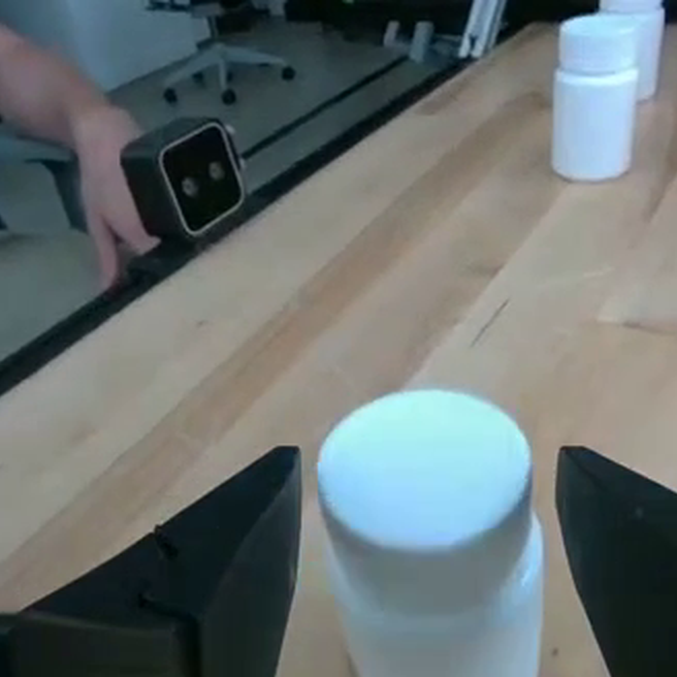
Leave the leftmost of the two items and take the other. Which one gets taken, the white cap at (428, 455) or the bottle at (597, 79)?
Answer: The bottle
If both were identical tools, which would look smaller to this wrist camera, the bottle at (597, 79) or the white cap at (428, 455)?
Answer: The bottle
Would nudging the white cap at (428, 455) leftward in the camera's view give it more room from the bottle at (597, 79)?
Answer: Yes
Of the statements the white cap at (428, 455) is nearer or the bottle at (597, 79) is nearer, regarding closeness to the lens, which one is an error?
Answer: The bottle is nearer
